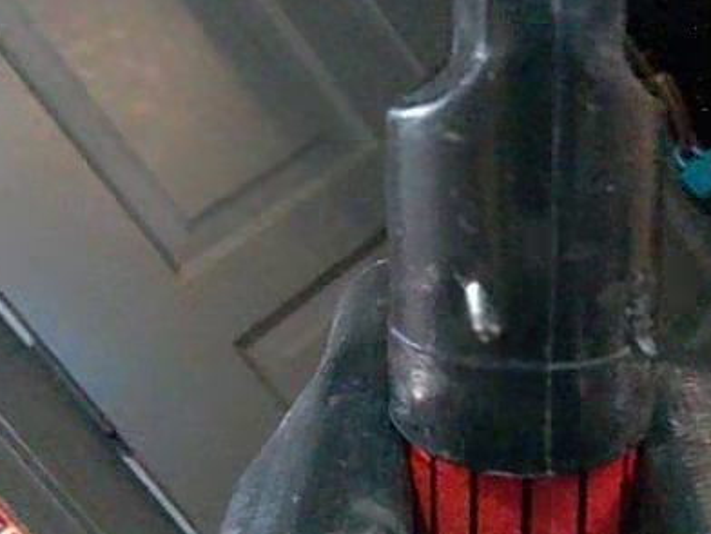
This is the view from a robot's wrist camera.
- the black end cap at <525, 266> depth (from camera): 56 mm
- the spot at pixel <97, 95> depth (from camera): 710 mm
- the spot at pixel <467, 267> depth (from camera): 57 mm
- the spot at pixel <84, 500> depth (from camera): 608 mm
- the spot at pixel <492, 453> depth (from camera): 59 mm
